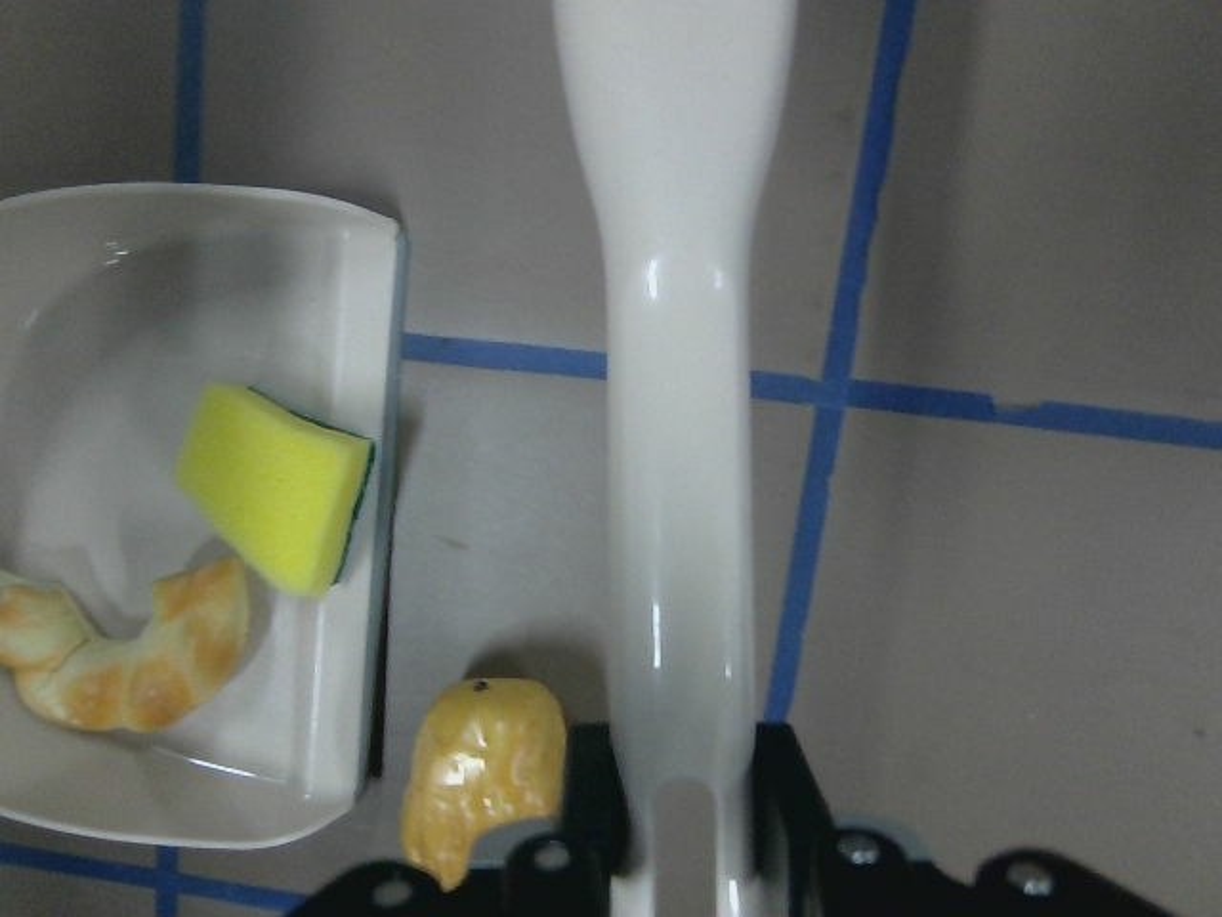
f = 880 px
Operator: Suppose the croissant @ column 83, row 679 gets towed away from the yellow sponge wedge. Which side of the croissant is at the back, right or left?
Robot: right
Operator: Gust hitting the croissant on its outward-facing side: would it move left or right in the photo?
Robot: right
